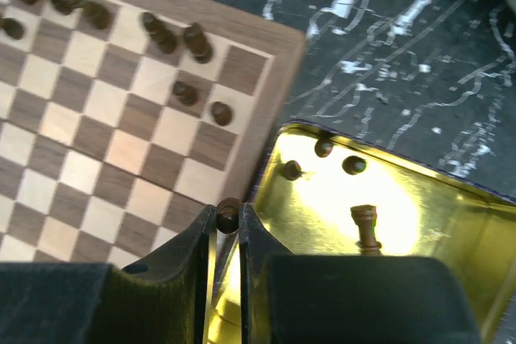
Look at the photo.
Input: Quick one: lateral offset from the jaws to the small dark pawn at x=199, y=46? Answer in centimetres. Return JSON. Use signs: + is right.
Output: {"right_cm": -2}
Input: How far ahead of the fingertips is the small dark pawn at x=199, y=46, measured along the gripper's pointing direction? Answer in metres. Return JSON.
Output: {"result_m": 0.12}
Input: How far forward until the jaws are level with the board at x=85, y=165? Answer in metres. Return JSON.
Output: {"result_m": 0.08}
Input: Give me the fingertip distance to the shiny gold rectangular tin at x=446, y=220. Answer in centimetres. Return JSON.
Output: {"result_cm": 18}
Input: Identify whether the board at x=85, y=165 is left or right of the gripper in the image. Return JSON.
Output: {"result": "left"}
